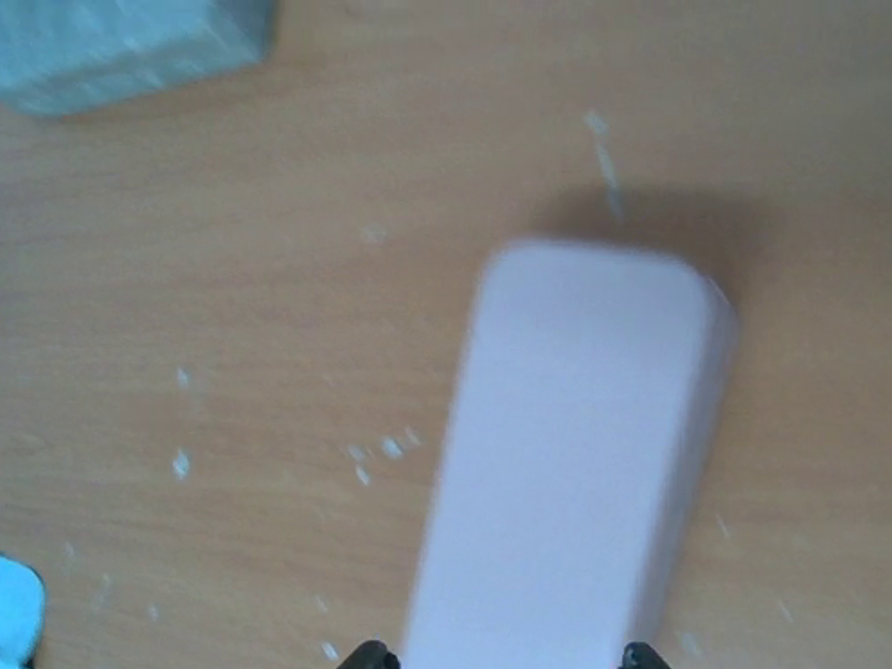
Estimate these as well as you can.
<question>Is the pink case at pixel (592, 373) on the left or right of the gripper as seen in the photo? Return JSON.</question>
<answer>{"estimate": "right"}</answer>
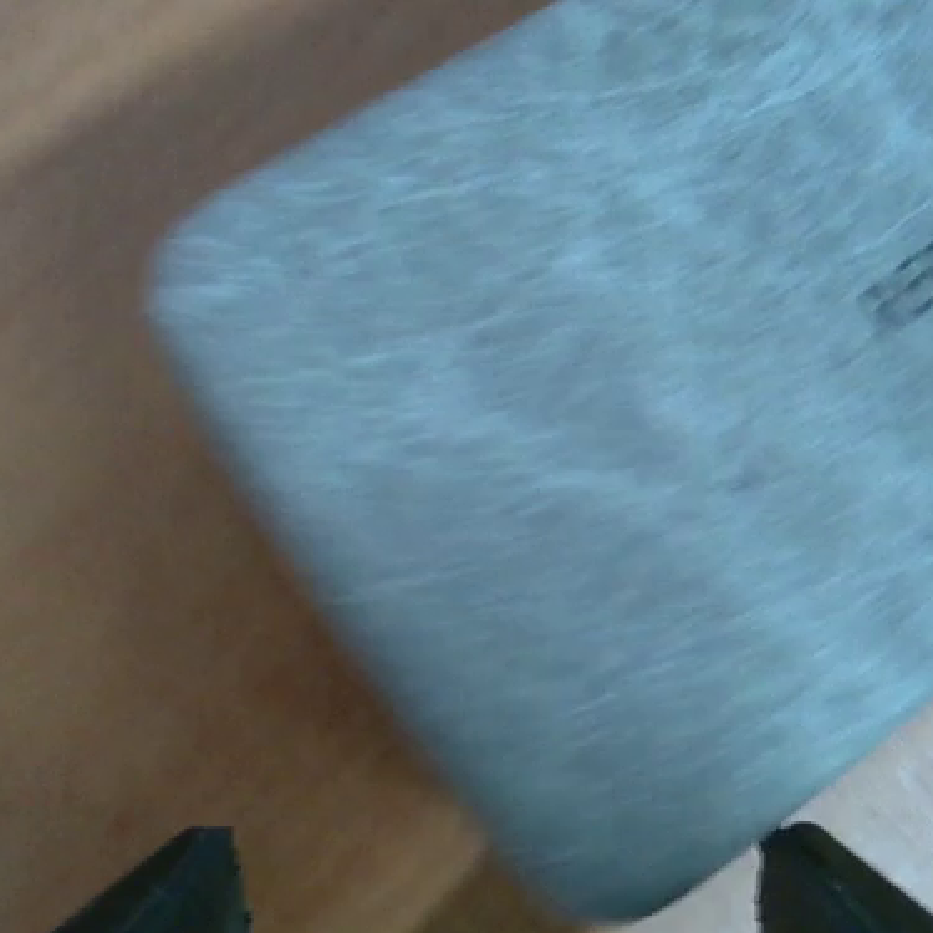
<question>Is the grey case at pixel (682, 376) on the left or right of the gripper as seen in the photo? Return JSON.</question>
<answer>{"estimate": "right"}</answer>
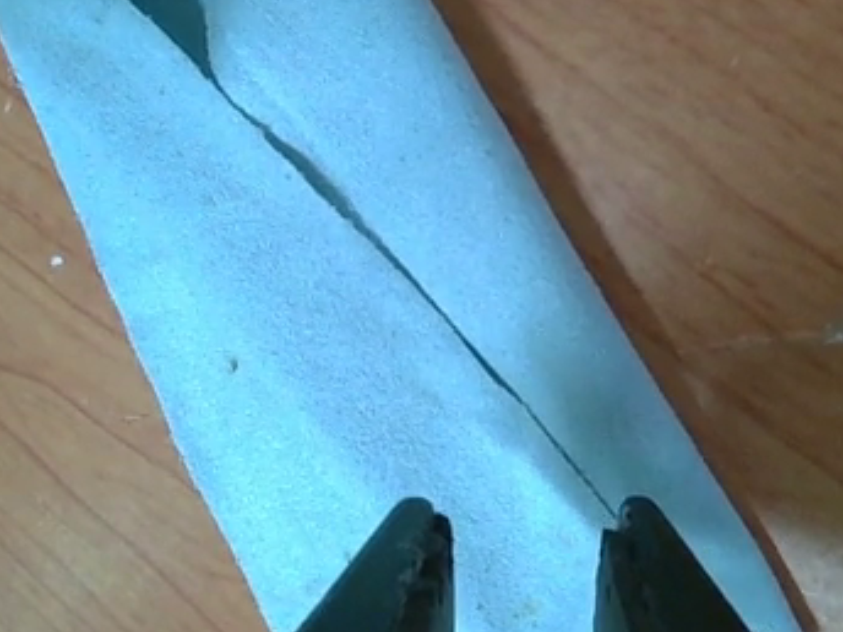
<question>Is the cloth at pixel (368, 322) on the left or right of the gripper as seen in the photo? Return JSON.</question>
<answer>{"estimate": "left"}</answer>
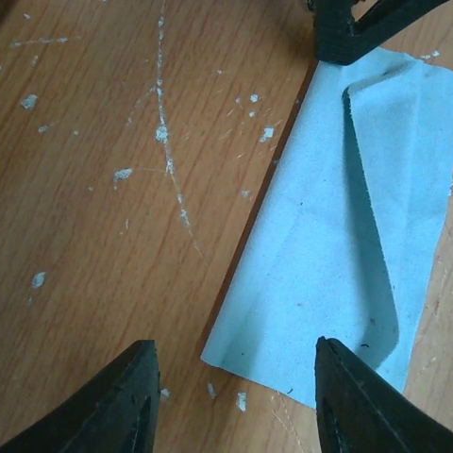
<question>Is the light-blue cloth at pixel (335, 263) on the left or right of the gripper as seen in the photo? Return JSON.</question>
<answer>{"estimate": "right"}</answer>
